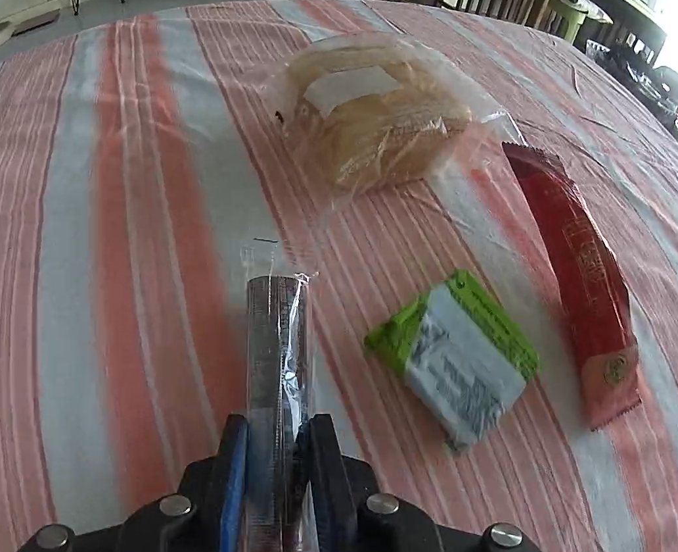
### How far away from the viewer does the point at <324, 211> sit?
approximately 18.3 centimetres

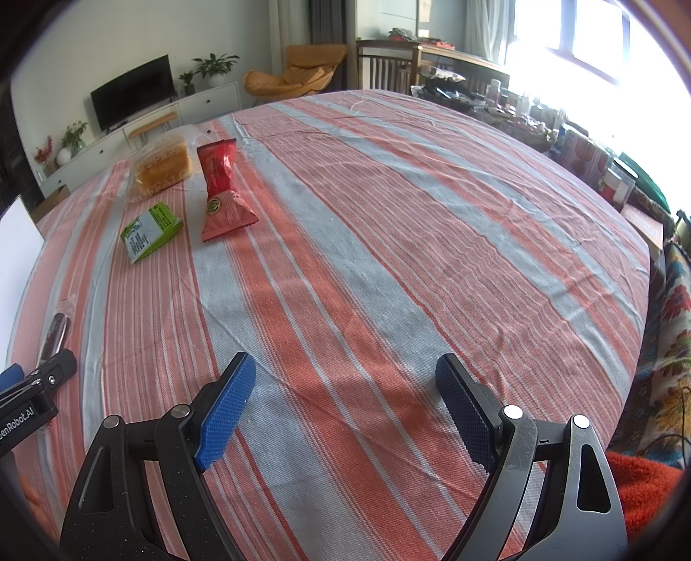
### How far away from the viewer does the point at <299, 119> sit?
approximately 36.8 centimetres

